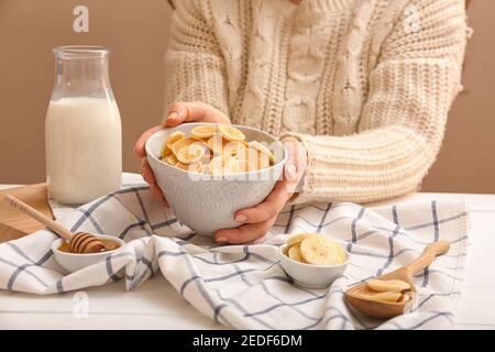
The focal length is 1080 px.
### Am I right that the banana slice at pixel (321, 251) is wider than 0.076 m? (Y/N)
N

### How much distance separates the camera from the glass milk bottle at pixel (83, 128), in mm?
1397 mm

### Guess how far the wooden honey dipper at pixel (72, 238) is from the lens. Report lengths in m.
1.209 m

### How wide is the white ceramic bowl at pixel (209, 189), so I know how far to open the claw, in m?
0.136 m

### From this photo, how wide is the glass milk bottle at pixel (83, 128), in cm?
9.9 cm

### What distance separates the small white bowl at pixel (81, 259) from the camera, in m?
1.171 m

